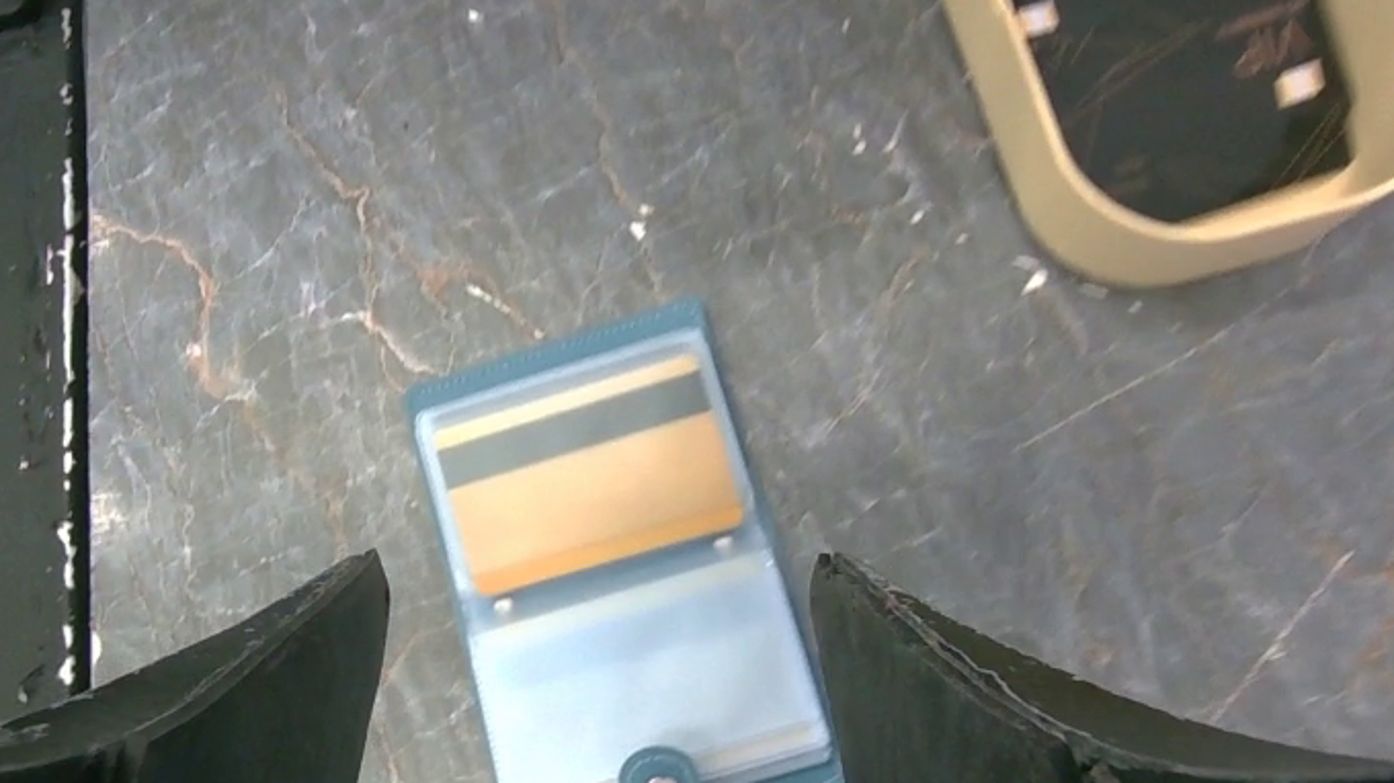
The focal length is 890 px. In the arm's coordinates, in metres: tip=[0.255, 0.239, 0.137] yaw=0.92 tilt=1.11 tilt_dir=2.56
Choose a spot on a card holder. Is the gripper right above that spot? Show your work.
Card holder: at (644, 675)
Where the gripper would land: (651, 612)
Error right in the picture ≈ -0.002 m
Error up in the picture ≈ -0.018 m
Picture right, in the arm's axes = (cos(yaw), sin(yaw)) = (cos(0.92), sin(0.92)) = (0.606, 0.796)
Picture up, in the arm's axes = (-sin(yaw), cos(yaw)) = (-0.796, 0.606)
Move = error right × picture right + error up × picture up = -0.002 × (0.606, 0.796) + (-0.018) × (-0.796, 0.606) = (0.013, -0.012) m
Goal = tip + move = (0.255, 0.239) + (0.013, -0.012) = (0.268, 0.227) m
Length of the move = √(0.013² + (-0.012)²) = 0.018 m
Lined up (within 0.02 m)? 0.018 < 0.02, so yes
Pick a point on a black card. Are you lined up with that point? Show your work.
Black card: at (1194, 78)
Where the gripper would land: (651, 612)
Error right in the picture ≈ 0.163 m
Error up in the picture ≈ 0.154 m
Picture right, in the arm's axes = (cos(yaw), sin(yaw)) = (cos(0.92), sin(0.92)) = (0.606, 0.796)
Picture up, in the arm's axes = (-sin(yaw), cos(yaw)) = (-0.796, 0.606)
Move = error right × picture right + error up × picture up = 0.163 × (0.606, 0.796) + 0.154 × (-0.796, 0.606) = (-0.024, 0.223) m
Goal = tip + move = (0.255, 0.239) + (-0.024, 0.223) = (0.231, 0.462) m
Length of the move = √((-0.024)² + 0.223²) = 0.224 m
Lined up (within 0.02 m)? 0.224 ≥ 0.02, so no
